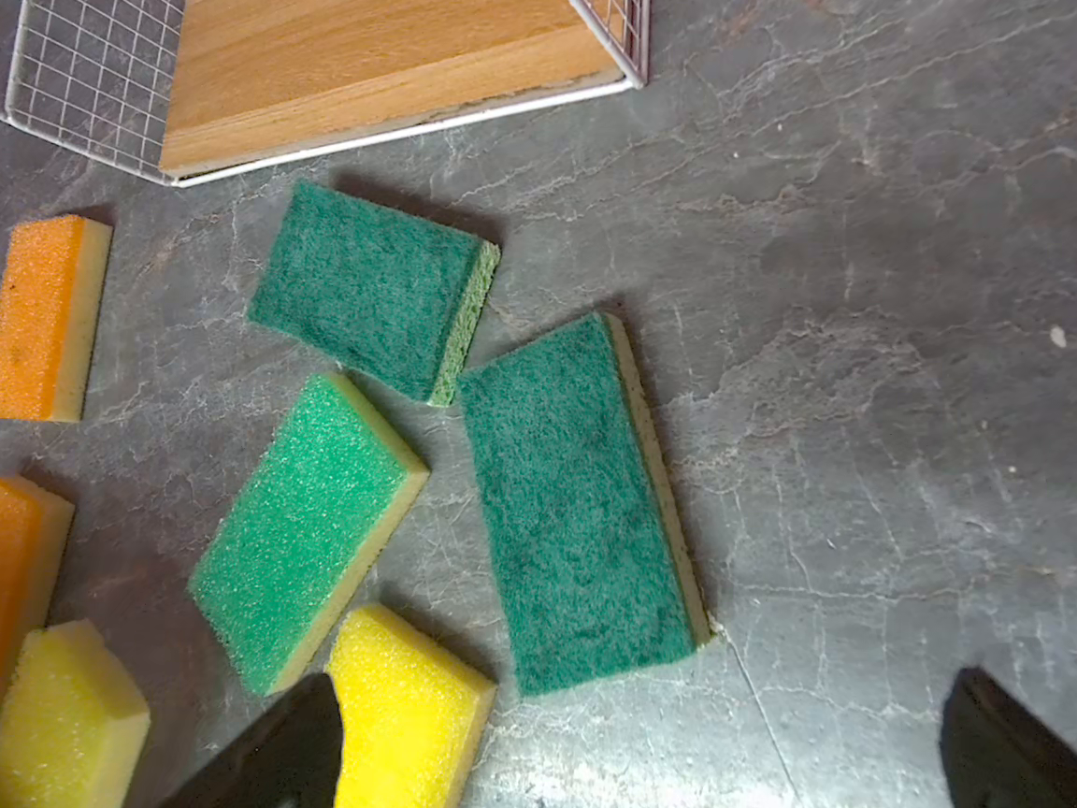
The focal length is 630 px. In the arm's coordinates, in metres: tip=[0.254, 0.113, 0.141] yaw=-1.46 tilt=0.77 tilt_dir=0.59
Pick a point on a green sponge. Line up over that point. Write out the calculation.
Green sponge: at (602, 606)
Going straight down, the gripper lands at: (787, 592)
Error right in the image ≈ -0.059 m
Error up in the image ≈ -0.005 m
Image right, in the arm's axes = (cos(yaw), sin(yaw)) = (cos(-1.46), sin(-1.46)) = (0.111, -0.994)
Image up, in the arm's axes = (-sin(yaw), cos(yaw)) = (0.994, 0.111)
Move = error right × image right + error up × image up = -0.059 × (0.111, -0.994) + (-0.005) × (0.994, 0.111) = (-0.012, 0.058) m
Target = tip + move = (0.254, 0.113) + (-0.012, 0.058) = (0.242, 0.171) m
Length of the move = √((-0.012)² + 0.058²) = 0.059 m
Lined up before the move (within 0.02 m)? 0.059 ≥ 0.02, so no
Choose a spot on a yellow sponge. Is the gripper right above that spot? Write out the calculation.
Yellow sponge: at (415, 703)
Going straight down, the gripper lands at: (787, 592)
Error right in the image ≈ -0.138 m
Error up in the image ≈ -0.042 m
Image right, in the arm's axes = (cos(yaw), sin(yaw)) = (cos(-1.46), sin(-1.46)) = (0.111, -0.994)
Image up, in the arm's axes = (-sin(yaw), cos(yaw)) = (0.994, 0.111)
Move = error right × image right + error up × image up = -0.138 × (0.111, -0.994) + (-0.042) × (0.994, 0.111) = (-0.057, 0.133) m
Target = tip + move = (0.254, 0.113) + (-0.057, 0.133) = (0.197, 0.246) m
Length of the move = √((-0.057)² + 0.133²) = 0.145 m
Lined up (within 0.02 m)? 0.145 ≥ 0.02, so no
